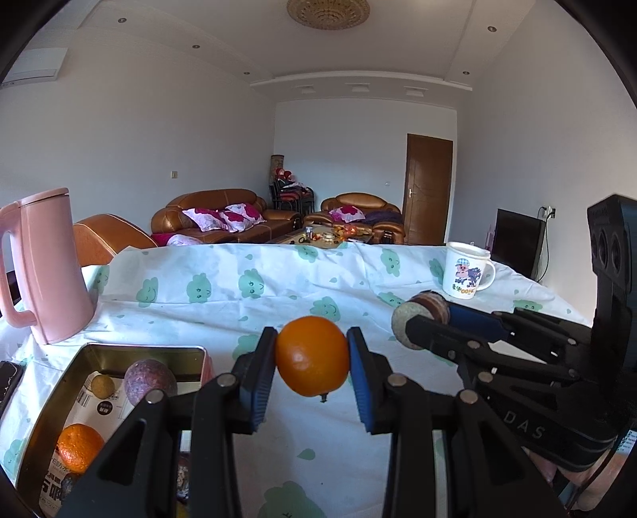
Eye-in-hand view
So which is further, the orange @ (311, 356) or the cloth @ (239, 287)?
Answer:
the cloth
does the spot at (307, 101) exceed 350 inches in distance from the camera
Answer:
no
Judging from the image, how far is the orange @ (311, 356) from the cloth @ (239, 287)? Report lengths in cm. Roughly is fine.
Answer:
32 centimeters
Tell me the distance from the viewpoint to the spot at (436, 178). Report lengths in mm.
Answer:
3750 millimeters
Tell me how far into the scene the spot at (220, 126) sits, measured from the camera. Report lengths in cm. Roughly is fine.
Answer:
294 centimeters
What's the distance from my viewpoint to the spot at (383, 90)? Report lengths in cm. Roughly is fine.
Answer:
318 centimeters
